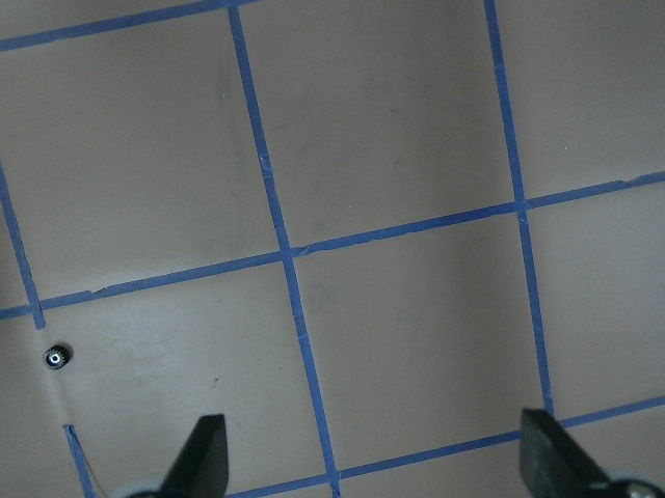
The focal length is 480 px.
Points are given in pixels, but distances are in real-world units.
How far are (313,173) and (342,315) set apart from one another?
14.3cm

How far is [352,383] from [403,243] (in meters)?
0.15

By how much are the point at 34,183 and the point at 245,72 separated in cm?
22.2

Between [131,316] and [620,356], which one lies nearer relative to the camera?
[131,316]

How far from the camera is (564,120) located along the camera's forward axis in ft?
1.55

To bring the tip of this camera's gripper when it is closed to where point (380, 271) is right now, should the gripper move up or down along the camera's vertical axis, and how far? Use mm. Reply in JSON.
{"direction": "up", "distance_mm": 35}

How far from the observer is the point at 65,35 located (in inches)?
17.10

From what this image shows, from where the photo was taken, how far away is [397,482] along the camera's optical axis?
1.669ft

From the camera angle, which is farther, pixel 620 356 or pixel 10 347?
pixel 620 356

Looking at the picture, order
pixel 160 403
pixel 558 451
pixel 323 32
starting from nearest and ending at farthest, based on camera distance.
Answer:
pixel 558 451, pixel 323 32, pixel 160 403

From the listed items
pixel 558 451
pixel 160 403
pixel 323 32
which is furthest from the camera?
pixel 160 403

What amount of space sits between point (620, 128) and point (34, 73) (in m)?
0.56

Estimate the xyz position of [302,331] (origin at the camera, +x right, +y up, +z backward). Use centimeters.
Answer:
(-3.2, -8.2, -48.2)

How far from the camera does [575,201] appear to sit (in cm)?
48.4

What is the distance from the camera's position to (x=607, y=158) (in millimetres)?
481

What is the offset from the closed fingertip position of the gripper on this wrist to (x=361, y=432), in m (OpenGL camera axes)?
(0.015, -0.132, -0.339)

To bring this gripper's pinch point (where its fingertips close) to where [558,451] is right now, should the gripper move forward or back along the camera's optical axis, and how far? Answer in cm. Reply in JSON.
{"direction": "back", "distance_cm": 4.0}

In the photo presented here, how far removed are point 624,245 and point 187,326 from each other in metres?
0.45

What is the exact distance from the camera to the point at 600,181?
19.03 inches

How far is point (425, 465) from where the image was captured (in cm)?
50.8

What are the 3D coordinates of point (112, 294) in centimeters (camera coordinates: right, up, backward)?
(-21.4, -4.4, -46.5)

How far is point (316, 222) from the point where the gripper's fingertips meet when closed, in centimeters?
32.2

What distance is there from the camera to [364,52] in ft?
1.49

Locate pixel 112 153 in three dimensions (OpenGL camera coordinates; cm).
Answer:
(-20.7, 9.0, -45.0)

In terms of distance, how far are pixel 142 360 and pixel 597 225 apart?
18.69 inches

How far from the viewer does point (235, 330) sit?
478mm

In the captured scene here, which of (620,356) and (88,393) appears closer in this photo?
(88,393)
